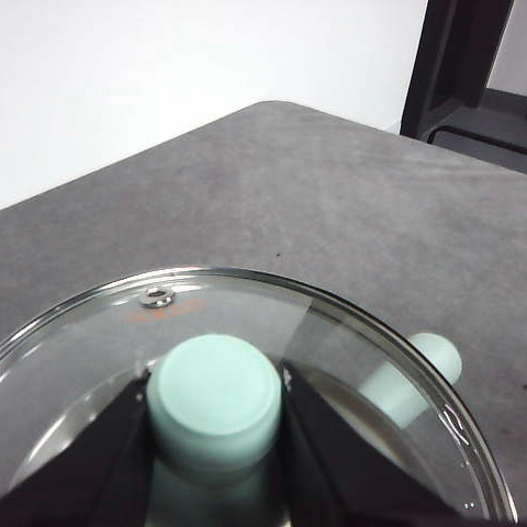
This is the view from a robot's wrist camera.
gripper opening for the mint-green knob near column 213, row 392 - 1.1 inches
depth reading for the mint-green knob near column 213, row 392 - 4.0 inches
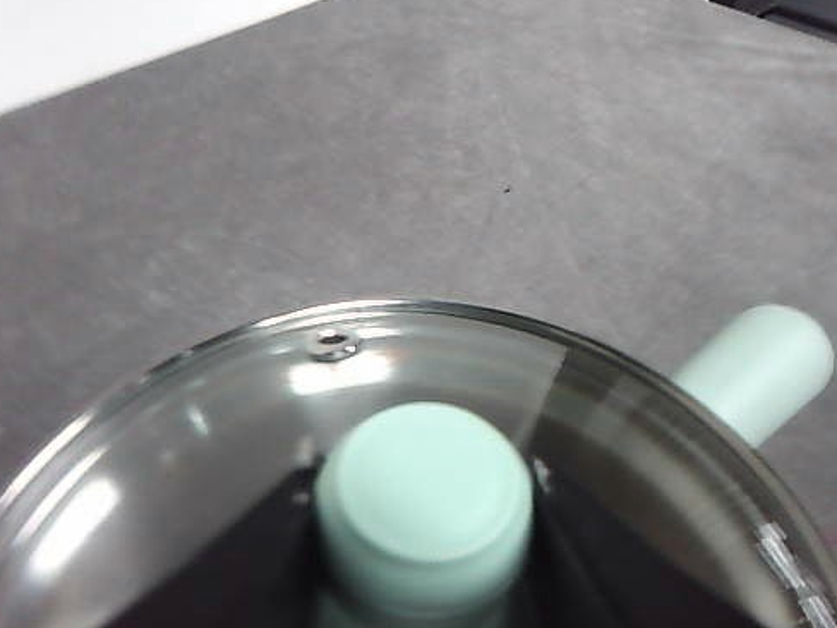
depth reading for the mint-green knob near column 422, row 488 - 4.0 inches
